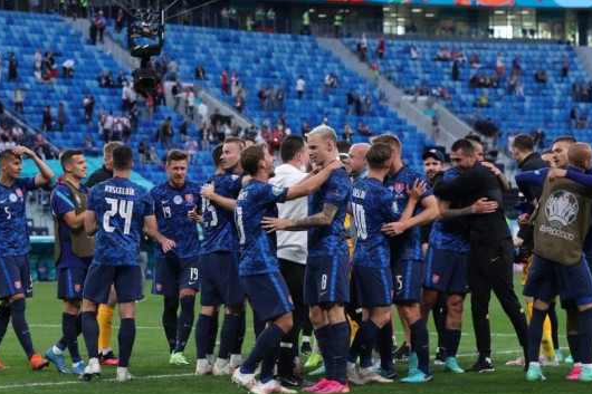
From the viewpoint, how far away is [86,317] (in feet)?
40.6

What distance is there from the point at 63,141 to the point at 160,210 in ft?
89.0

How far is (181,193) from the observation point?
14118 millimetres

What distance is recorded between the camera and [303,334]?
14968 millimetres

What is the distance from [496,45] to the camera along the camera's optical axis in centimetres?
6485

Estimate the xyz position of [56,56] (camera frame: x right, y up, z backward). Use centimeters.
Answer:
(-836, 491, -4702)

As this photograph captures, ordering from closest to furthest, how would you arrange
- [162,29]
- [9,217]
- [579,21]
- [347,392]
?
[347,392], [9,217], [162,29], [579,21]

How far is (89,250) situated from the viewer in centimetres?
1358

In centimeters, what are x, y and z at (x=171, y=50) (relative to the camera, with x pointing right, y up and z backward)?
(-482, 566, -5210)

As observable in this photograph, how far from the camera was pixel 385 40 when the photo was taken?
6255 centimetres

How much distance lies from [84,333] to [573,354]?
456 cm

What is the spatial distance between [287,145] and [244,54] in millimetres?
43396

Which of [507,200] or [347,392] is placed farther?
[507,200]

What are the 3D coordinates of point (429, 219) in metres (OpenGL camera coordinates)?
(1.16, -0.19, -11.73)

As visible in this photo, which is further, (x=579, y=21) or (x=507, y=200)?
(x=579, y=21)

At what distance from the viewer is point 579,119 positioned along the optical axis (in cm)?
5728

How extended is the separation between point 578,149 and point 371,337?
247cm

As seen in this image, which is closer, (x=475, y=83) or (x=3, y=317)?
(x=3, y=317)

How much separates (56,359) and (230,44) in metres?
42.9

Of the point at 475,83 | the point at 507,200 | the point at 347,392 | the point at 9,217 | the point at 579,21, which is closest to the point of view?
the point at 347,392

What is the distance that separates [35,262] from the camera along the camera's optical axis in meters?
32.1

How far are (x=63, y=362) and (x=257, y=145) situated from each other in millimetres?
3442

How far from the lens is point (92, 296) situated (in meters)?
12.3
